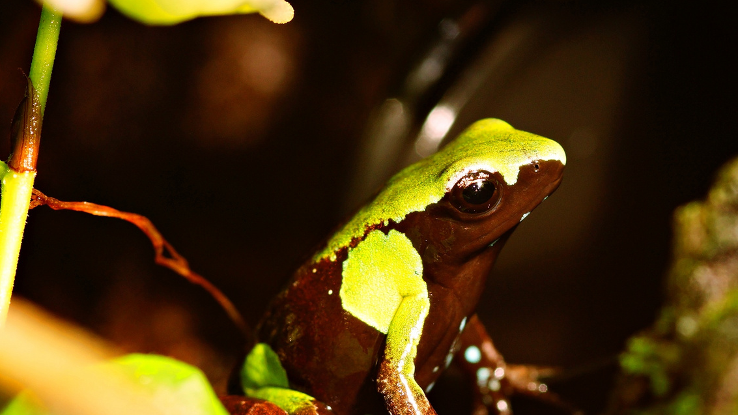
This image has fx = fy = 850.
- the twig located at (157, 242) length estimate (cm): 1.5
